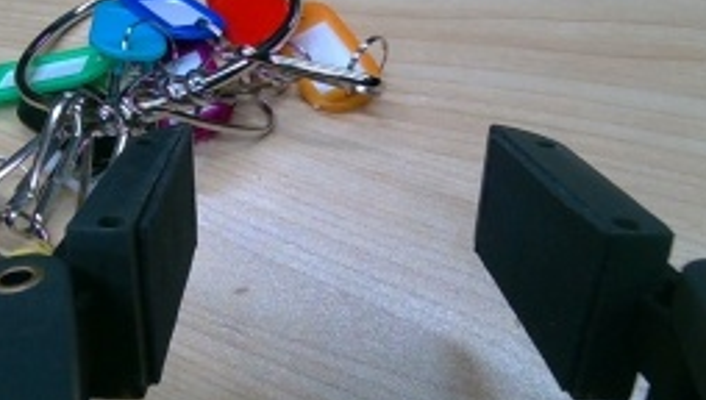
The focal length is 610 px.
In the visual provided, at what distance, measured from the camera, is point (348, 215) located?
0.473 ft

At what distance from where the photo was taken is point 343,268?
0.136 m

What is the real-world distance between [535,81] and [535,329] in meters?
0.096

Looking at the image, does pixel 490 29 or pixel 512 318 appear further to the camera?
pixel 490 29

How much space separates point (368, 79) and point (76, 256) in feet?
0.315

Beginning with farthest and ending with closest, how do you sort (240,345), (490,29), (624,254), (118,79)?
1. (490,29)
2. (118,79)
3. (240,345)
4. (624,254)

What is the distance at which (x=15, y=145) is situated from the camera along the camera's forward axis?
16.1 cm

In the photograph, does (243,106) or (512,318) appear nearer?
(512,318)

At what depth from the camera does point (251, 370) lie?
4.85 inches

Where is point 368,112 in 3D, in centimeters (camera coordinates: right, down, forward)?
(0.4, -2.4, 16.3)

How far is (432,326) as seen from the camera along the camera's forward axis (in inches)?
5.04

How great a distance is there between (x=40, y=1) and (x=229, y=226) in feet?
0.420

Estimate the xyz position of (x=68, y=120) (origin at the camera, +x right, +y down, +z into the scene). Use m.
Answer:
(-0.071, -0.020, 0.143)

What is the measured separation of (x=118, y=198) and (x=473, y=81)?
0.118m

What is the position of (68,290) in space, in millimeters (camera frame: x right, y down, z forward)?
(-31, 10, 63)

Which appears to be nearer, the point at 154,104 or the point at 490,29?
the point at 154,104

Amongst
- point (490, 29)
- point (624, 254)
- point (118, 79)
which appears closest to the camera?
point (624, 254)

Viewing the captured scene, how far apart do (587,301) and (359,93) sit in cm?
9.7

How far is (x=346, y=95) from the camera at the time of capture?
161mm

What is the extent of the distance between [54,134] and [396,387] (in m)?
0.099

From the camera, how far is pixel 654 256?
0.074 metres

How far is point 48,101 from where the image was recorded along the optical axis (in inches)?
5.80

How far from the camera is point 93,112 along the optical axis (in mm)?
143
